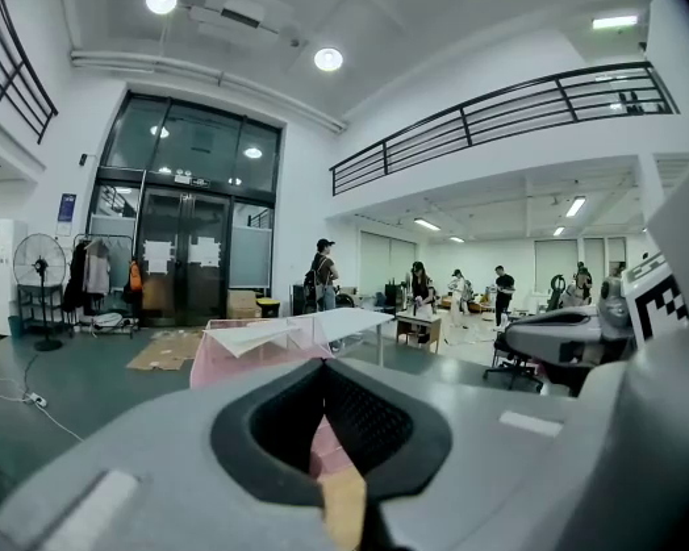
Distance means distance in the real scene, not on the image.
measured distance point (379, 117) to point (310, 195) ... 2.271 m
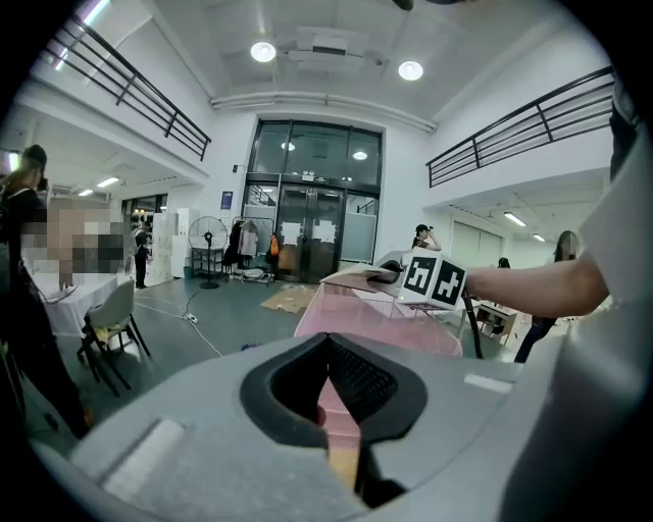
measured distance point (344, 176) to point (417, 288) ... 4.077 m
